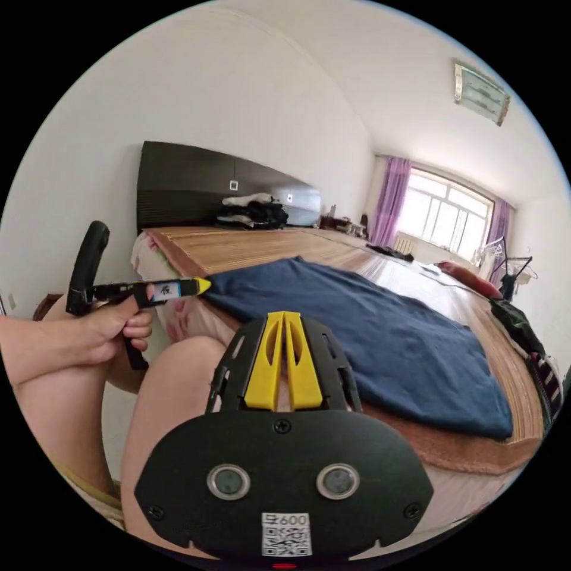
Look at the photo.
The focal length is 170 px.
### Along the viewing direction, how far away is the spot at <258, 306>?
From the lens, the spot at <258, 306> is about 0.298 meters away.

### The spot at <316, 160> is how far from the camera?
Judging by eye, the spot at <316, 160> is 1.968 meters from the camera.

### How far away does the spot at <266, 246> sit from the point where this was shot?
The depth at the spot at <266, 246> is 0.753 meters.

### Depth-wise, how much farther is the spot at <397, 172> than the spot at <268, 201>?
The difference in camera distance, the spot at <397, 172> minus the spot at <268, 201>, is 2.004 meters.

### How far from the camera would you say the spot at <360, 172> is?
The spot at <360, 172> is at a depth of 3.086 meters.

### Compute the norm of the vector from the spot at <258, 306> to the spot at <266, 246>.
The vector from the spot at <258, 306> to the spot at <266, 246> has a length of 0.515 meters.

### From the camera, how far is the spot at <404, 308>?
Seen from the camera, the spot at <404, 308> lies at a depth of 0.415 meters.

